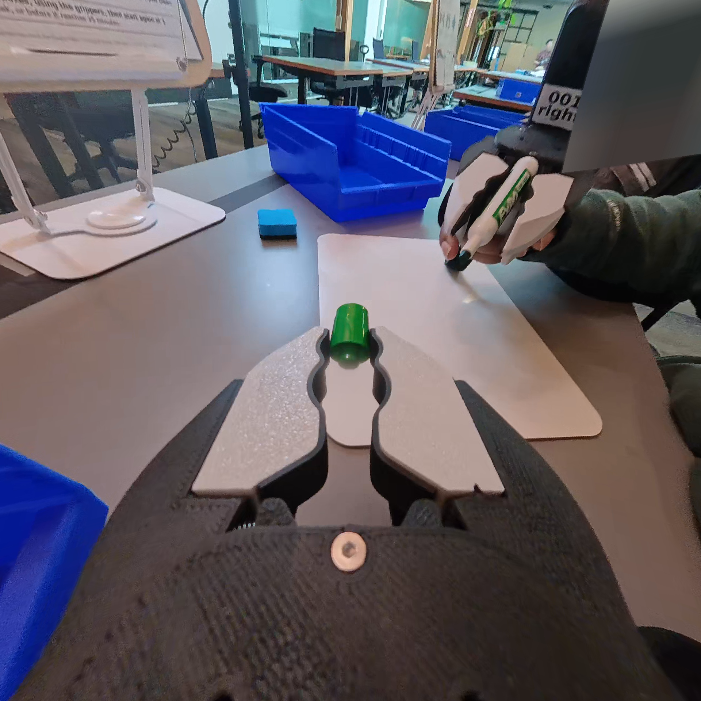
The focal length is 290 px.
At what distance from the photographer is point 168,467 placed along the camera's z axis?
67mm

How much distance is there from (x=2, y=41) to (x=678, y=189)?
1144 mm

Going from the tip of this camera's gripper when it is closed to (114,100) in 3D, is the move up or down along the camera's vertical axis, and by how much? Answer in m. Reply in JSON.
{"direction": "up", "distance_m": 1.244}

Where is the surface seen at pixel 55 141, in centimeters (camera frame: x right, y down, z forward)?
(-234.9, -166.6, 234.1)

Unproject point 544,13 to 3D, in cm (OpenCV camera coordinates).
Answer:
(308.3, -535.1, 467.2)

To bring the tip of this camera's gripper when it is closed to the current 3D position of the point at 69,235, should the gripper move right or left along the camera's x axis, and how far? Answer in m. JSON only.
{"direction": "left", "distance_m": 0.327}

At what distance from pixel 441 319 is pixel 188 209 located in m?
0.39

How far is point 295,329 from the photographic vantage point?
282 mm

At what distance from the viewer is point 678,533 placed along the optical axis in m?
0.19

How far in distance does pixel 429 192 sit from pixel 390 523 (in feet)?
1.63

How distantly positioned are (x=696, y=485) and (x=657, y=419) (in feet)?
0.20

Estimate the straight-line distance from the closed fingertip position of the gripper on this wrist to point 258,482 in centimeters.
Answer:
9.1

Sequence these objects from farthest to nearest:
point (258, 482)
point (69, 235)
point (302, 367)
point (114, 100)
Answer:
point (114, 100)
point (69, 235)
point (302, 367)
point (258, 482)

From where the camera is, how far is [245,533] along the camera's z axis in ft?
0.17

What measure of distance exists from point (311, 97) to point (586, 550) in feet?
17.83

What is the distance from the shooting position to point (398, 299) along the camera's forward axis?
13.04 inches

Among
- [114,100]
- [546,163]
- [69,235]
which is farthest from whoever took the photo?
[114,100]

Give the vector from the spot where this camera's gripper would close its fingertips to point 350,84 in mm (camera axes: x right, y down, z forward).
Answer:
(-1, -2628, 2767)

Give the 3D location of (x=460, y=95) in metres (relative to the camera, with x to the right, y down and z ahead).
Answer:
(0.866, -2.011, 2.323)

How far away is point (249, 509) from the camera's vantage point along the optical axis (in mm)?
63

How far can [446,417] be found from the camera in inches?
3.21

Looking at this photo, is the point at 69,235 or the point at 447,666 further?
the point at 69,235

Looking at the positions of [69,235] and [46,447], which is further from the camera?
[69,235]

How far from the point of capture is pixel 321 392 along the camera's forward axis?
10.9 cm

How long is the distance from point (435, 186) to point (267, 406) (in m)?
0.52

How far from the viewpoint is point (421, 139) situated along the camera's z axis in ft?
1.66
